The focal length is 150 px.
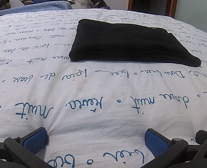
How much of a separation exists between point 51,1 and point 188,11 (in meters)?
1.267

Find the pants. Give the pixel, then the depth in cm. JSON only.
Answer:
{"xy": [132, 43], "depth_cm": 26.8}

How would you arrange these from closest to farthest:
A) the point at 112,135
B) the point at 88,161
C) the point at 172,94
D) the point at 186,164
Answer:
the point at 186,164
the point at 88,161
the point at 112,135
the point at 172,94

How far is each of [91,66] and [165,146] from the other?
16.8cm

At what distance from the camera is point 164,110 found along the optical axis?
0.169m

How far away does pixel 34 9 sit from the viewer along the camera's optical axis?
1115 mm

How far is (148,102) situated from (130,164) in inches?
3.24

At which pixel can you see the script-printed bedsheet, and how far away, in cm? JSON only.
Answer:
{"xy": [79, 87], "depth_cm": 18.5}

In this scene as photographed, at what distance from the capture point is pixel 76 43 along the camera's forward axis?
26.7 cm

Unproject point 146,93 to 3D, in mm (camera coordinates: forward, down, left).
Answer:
(190, 12, -56)

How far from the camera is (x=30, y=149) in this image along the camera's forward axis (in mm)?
97

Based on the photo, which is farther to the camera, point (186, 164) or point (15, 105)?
point (15, 105)

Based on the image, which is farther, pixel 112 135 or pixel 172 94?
pixel 172 94

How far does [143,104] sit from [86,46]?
0.140 meters

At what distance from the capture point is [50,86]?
185 mm

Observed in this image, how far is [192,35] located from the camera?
1.716ft

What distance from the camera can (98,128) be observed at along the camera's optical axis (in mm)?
144

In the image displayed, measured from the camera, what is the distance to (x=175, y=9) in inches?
57.69

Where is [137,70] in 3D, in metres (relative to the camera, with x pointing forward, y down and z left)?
(0.242, -0.023, -0.054)
